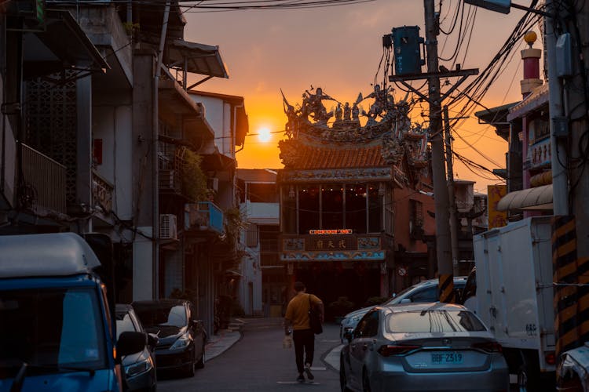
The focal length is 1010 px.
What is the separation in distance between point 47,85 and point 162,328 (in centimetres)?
698

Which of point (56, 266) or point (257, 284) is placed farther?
point (257, 284)

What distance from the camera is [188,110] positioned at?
36.1 metres

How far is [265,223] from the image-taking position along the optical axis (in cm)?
7019

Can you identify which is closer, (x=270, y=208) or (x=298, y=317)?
(x=298, y=317)

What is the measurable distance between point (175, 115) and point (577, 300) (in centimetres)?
2541

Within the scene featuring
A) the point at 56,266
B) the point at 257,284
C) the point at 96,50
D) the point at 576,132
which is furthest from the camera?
the point at 257,284

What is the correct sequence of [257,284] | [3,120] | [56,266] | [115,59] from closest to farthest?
[56,266] → [3,120] → [115,59] → [257,284]

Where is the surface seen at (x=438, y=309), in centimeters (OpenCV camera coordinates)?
(207, 163, 1443)

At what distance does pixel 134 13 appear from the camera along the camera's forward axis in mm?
34125

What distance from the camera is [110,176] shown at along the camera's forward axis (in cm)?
3031

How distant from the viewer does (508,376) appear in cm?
1355

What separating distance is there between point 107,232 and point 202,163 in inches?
507

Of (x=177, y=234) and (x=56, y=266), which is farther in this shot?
(x=177, y=234)

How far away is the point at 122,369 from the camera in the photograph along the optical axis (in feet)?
29.8

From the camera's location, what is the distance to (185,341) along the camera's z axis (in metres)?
21.2

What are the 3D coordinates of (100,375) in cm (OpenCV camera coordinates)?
(-155, 144, 805)

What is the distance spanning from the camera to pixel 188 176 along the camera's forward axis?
115ft

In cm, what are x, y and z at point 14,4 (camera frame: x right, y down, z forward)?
(-492, -338, 1769)

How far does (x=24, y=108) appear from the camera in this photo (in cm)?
2322

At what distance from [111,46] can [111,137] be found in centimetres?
512

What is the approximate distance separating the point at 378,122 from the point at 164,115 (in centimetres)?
2124

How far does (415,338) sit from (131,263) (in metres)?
18.1
